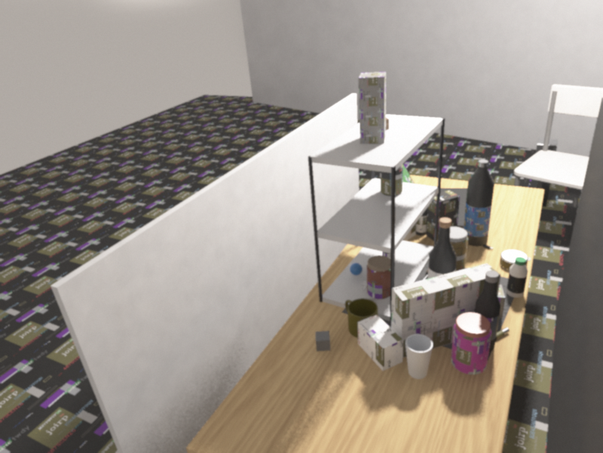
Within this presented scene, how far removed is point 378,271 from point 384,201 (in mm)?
251

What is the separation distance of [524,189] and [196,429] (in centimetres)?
166.8

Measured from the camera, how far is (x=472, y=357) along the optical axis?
45.45 inches

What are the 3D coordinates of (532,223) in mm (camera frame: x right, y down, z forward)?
(897, -13, 1826)

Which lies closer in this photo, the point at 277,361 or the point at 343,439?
the point at 343,439

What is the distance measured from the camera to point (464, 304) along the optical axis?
123.8cm

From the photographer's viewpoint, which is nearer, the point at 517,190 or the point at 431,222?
the point at 431,222

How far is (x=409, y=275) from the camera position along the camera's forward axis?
5.104ft

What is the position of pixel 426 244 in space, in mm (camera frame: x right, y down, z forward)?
(467, 69, 1750)

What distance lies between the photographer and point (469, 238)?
1713mm

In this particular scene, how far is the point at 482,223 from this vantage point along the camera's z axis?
166.7 centimetres

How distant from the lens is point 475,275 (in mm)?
1235

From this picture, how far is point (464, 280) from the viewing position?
121.9cm

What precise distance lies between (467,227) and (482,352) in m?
0.652

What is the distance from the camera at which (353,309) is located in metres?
1.382

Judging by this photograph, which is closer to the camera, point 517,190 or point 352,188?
point 517,190

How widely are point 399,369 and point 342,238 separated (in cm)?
38.3
